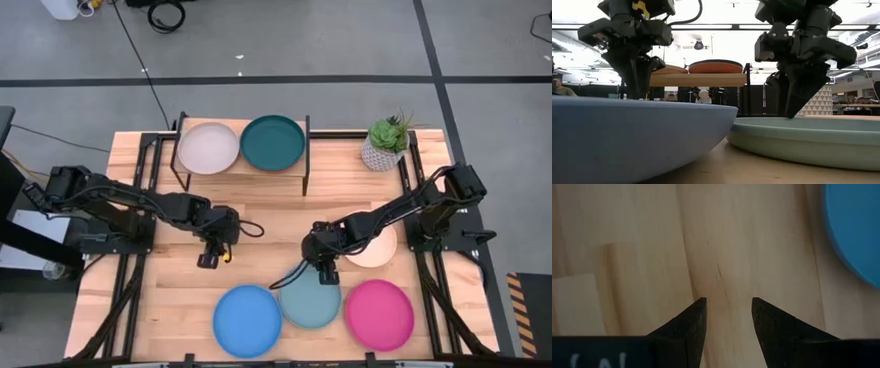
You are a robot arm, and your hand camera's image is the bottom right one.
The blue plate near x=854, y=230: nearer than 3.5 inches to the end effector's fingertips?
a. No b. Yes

a.

